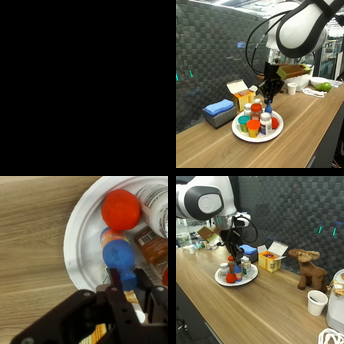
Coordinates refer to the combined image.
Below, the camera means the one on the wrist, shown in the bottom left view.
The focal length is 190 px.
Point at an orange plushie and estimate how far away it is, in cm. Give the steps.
Position in the image: (121, 209)
Edge pixels: (113, 230), (129, 192)
Size in the image = √((129 - 113)² + (230 - 192)²) = 41 px
Real size ≈ 4.3 cm
Depth = focal length · real size / size in the image = 190 · 4.3 / 41 = 19.9 cm
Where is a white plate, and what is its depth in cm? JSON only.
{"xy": [72, 246], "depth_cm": 23.9}
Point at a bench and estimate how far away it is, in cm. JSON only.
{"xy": [3, 246], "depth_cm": 25.5}
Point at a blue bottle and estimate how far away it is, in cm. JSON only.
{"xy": [118, 254], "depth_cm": 18.1}
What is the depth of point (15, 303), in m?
0.30
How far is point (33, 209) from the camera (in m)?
0.23
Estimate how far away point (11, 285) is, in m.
0.29
